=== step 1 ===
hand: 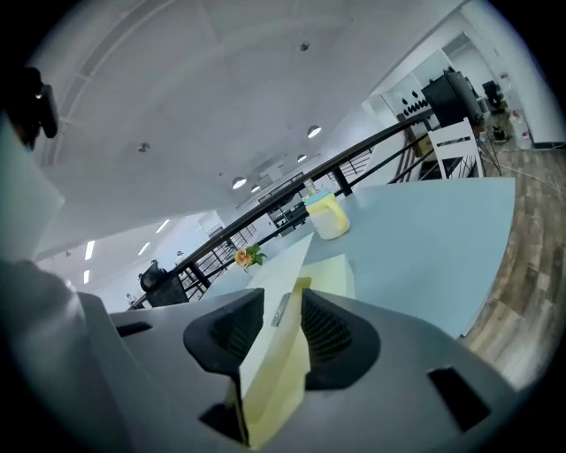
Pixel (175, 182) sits 2.94m from the camera.
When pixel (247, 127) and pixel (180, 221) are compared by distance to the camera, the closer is pixel (247, 127).
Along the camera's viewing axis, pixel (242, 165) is 5.02m out.
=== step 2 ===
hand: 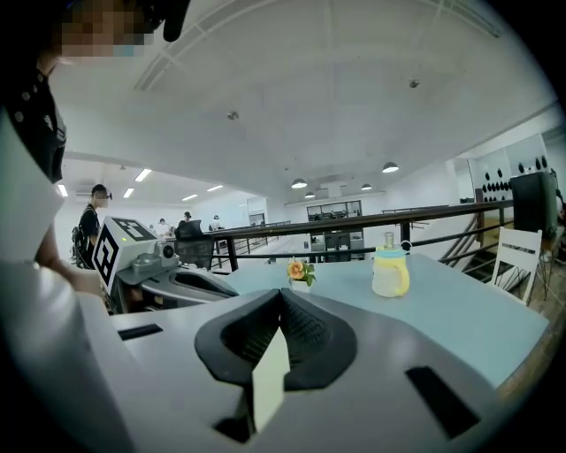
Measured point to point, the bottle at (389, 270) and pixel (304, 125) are 3.71m apart.
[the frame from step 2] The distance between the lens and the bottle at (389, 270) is 0.34m.
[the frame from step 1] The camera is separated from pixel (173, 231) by 4.92m.
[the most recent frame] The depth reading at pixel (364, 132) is 3.13m.
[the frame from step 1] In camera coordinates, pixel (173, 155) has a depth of 2.40m.
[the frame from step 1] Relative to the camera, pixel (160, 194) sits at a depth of 2.49m.
